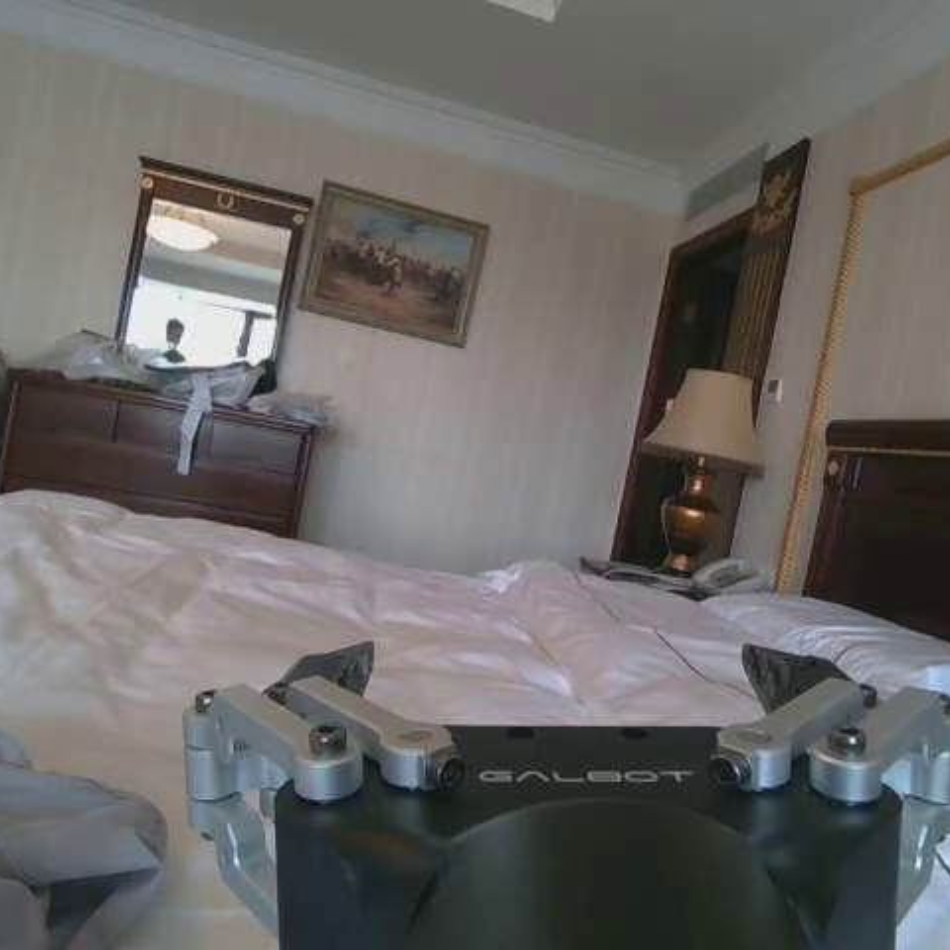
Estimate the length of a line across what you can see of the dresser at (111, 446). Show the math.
Physical size ~ 115.2 cm
Opposite edges: (3, 430), (305, 475)
Size in pixels = sqrt((305 - 3)**2 + (475 - 430)**2) = 305 px
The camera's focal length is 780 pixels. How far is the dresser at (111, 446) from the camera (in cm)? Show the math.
Distance = focal length * physical size / size in pixels = 780 * 115.2 / 305 = 294.6 cm
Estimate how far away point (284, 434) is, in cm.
322.3
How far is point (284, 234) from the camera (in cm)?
358.6
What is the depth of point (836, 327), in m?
2.512
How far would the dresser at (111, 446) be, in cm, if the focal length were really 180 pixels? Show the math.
Distance = focal length * physical size / size in pixels = 180 * 115.2 / 305 = 68.0 cm
